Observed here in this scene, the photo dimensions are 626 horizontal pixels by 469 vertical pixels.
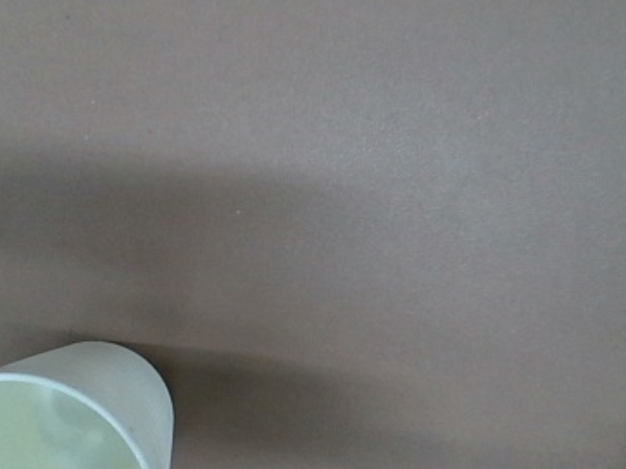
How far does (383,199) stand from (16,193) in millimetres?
131

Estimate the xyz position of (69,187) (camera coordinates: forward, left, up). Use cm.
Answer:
(23.3, 8.6, 1.7)

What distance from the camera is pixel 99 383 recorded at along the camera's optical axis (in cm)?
18.0

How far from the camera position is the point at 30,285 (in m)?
0.235

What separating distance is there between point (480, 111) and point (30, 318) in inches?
6.95

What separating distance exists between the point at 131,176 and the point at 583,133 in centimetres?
15.9

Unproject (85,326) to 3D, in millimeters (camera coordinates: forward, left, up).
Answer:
(237, 83, -34)

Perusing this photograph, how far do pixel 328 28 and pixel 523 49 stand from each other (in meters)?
0.068

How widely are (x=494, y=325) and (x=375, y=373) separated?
4.6cm

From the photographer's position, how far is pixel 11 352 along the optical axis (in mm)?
237

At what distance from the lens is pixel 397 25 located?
9.22 inches

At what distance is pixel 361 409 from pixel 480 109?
115 millimetres

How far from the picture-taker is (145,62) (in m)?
0.232

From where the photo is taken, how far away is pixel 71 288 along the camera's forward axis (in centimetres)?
23.6

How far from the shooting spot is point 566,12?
9.31 inches

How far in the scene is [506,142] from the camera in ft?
0.783

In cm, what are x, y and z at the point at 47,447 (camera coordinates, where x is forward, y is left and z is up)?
(23.6, 9.8, -7.8)

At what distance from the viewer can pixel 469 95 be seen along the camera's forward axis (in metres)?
0.237
